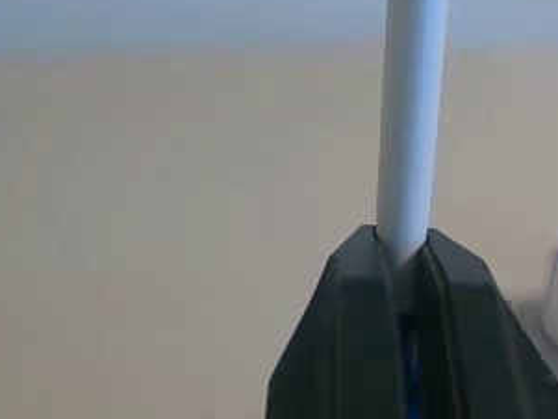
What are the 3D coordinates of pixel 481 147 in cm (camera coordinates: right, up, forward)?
(20.1, 6.2, 71.5)

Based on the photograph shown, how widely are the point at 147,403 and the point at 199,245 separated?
16.7cm

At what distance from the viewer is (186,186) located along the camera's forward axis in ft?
2.105

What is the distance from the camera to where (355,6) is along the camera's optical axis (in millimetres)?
1119

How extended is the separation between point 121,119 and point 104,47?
0.316 m

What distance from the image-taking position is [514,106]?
830mm

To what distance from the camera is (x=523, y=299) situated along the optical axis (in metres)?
0.489

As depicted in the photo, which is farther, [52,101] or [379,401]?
[52,101]

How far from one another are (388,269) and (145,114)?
70.2 centimetres

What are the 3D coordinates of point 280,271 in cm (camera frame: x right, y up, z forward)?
(0.2, -4.4, 52.1)

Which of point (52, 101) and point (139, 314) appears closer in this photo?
point (139, 314)

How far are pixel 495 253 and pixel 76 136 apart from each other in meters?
0.425

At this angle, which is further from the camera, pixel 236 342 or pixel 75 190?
pixel 75 190

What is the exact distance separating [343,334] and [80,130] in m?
0.690

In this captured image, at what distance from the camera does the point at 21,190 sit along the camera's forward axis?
24.83 inches

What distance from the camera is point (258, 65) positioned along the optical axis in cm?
96.0

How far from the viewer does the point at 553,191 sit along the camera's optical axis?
0.631 m

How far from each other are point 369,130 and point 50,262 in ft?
1.202

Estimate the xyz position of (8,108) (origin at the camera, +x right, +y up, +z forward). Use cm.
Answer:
(-28.6, 10.7, 79.9)

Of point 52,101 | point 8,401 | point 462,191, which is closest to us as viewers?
point 8,401

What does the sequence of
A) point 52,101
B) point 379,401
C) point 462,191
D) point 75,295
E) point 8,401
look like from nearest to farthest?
point 379,401 → point 8,401 → point 75,295 → point 462,191 → point 52,101

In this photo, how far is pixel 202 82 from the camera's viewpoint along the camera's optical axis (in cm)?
89.1

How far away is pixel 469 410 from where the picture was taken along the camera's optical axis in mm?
82
